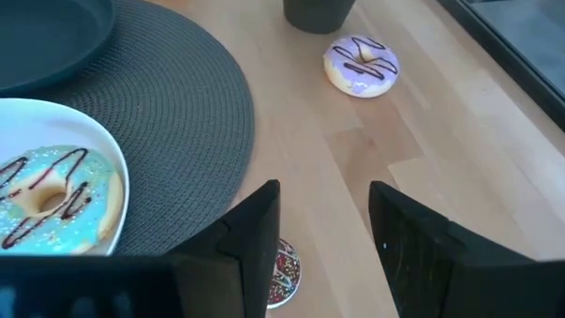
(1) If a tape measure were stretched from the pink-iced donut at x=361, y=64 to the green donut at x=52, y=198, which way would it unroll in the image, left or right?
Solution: left
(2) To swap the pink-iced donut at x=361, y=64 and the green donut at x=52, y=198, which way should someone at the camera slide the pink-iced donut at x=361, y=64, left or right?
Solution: left
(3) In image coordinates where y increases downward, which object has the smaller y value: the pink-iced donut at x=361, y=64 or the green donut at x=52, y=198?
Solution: the pink-iced donut
